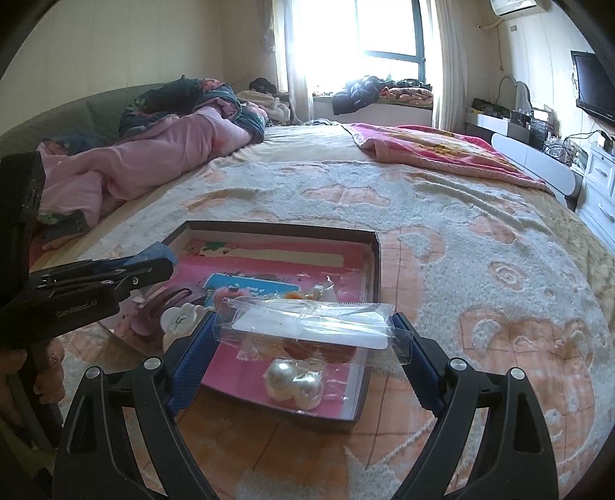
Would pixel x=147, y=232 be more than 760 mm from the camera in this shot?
no
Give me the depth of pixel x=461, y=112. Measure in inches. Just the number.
74.2
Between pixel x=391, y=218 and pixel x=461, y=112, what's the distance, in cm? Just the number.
269.5
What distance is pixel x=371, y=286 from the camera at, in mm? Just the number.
243
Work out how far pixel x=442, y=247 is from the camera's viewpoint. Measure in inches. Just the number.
12.2
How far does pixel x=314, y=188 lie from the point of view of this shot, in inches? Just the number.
19.7
